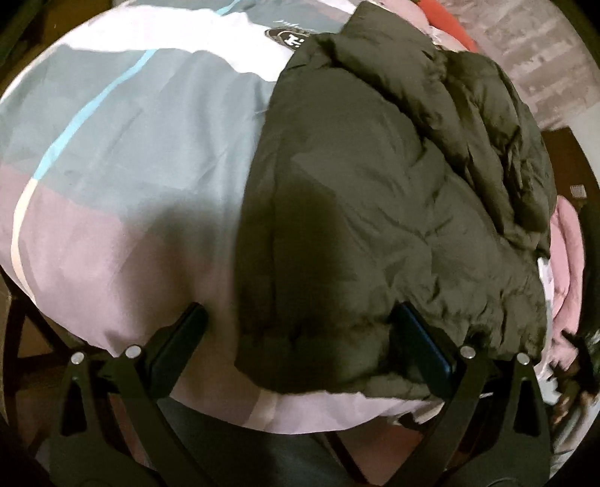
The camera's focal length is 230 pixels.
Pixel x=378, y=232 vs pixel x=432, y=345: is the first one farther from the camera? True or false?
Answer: true
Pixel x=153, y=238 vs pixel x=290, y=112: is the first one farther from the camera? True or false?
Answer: false
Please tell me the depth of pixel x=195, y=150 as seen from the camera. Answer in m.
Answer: roughly 0.113 m
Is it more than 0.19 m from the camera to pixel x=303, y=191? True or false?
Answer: false
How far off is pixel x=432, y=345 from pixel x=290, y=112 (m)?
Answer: roughly 0.138 m
